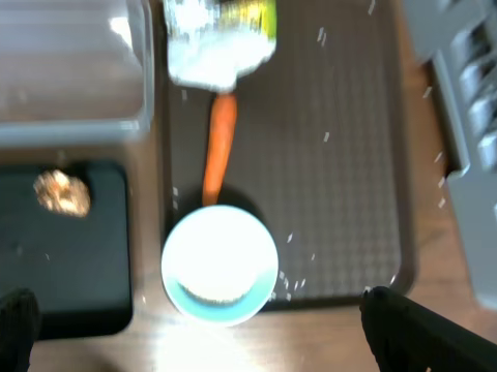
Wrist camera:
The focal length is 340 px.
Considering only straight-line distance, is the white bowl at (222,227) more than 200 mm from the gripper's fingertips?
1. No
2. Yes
2

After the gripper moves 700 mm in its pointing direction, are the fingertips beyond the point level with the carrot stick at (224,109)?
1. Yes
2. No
1

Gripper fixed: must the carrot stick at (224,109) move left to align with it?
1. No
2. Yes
2

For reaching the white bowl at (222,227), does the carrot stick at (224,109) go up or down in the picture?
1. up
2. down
2

